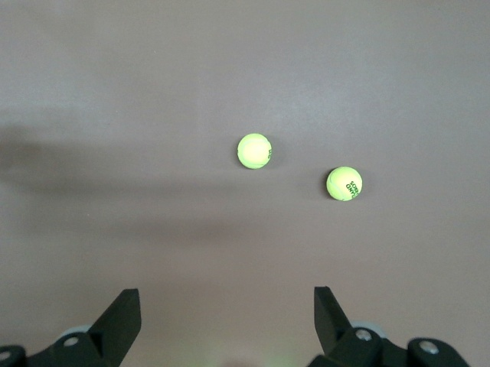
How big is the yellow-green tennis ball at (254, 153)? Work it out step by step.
Physical size ≈ 6.8 cm
Endpoints: (254, 133), (254, 168)
Size in pixels = 168 - 133 = 35 px
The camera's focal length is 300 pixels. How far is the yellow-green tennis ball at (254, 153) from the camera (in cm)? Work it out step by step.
Distance = focal length · physical size / size in pixels = 300 · 6.8 / 35 = 58.3 cm
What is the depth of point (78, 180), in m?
0.644
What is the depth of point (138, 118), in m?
0.618
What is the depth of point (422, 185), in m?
0.614
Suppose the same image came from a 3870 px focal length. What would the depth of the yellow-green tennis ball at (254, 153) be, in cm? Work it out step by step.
Distance = focal length · physical size / size in pixels = 3870 · 6.8 / 35 = 751.9 cm
